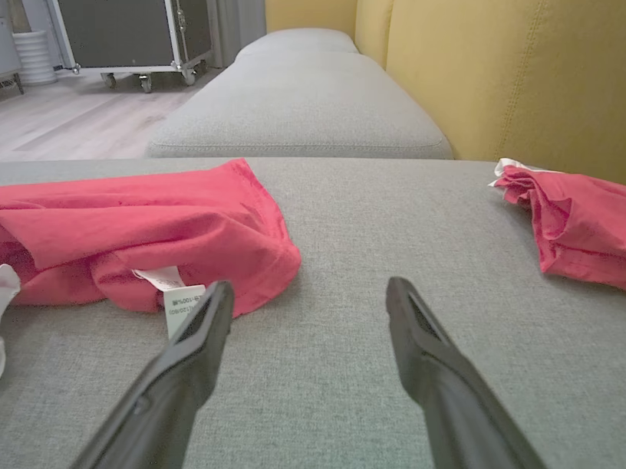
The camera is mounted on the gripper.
How far is the yellow backrest at (541, 55) from me, looking through this camera? Answer: The camera depth at the yellow backrest at (541, 55) is 21.0 in.
How far is the point at (520, 325) from me, looking through this camera? Answer: The camera depth at the point at (520, 325) is 8.8 in.
How far is the garment at (120, 223) from me, looking through this camera? Answer: The camera depth at the garment at (120, 223) is 8.3 in.
How far is the point at (11, 244) from me, looking through this camera? Answer: The camera depth at the point at (11, 244) is 8.9 in.
How far is the point at (64, 37) from me, looking through this camera? Answer: The camera depth at the point at (64, 37) is 93.2 in.
How far is the point at (47, 87) from me, looking through this camera? Answer: The camera depth at the point at (47, 87) is 108.5 in.
Is the point at (47, 86) farther from the camera than the point at (34, 171), or is it the other way around? Answer: As for the point at (47, 86) and the point at (34, 171), the farther away is the point at (47, 86).
